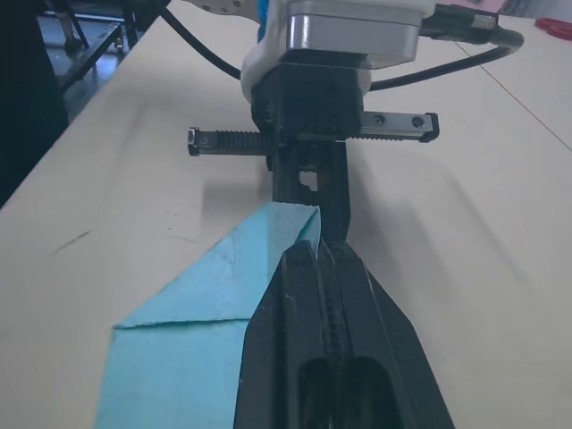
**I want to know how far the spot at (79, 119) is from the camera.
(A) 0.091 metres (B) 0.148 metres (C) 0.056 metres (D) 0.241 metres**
(D)

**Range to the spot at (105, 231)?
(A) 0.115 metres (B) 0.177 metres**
(B)

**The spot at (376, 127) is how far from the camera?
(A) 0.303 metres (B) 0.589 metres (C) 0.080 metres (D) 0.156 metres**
(D)

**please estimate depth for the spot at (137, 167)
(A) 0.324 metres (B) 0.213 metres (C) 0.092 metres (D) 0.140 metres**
(B)

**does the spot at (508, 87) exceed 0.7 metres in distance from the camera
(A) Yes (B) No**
(B)

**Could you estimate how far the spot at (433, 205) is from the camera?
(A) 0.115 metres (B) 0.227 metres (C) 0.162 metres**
(B)

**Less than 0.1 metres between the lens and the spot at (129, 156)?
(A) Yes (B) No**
(B)

